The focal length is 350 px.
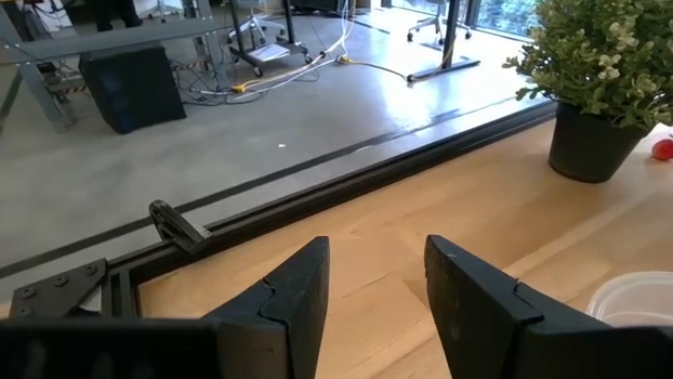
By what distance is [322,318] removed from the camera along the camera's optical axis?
9.2cm

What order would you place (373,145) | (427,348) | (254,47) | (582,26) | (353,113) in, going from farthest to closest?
(254,47) > (353,113) > (373,145) > (582,26) > (427,348)

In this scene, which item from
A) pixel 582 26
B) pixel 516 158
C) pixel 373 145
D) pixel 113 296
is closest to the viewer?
pixel 113 296

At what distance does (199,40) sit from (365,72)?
1.420m

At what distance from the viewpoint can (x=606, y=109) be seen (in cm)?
29.5

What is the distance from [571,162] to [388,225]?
215 mm

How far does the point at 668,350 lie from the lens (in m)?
0.033

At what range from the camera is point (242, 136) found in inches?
88.19

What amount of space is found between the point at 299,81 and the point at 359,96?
24.03 inches

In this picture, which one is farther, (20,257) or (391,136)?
(391,136)

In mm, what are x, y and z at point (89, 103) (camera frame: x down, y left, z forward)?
(-673, 1935, 2742)

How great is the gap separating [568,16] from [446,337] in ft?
1.115

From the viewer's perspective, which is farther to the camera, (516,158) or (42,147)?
(42,147)

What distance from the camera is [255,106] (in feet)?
8.527

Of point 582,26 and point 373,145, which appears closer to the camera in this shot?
point 582,26

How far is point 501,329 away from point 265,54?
10.943ft

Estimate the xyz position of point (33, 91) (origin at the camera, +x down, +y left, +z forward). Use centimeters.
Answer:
(-64.6, 200.4, 231.9)

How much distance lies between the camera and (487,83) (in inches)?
108.68

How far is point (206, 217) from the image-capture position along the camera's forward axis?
163.2cm

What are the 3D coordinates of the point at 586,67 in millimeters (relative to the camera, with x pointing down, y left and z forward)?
(-100, -207, 284)

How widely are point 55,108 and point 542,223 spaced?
10.011ft

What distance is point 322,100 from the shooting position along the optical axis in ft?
8.642

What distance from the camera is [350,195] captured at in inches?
14.50
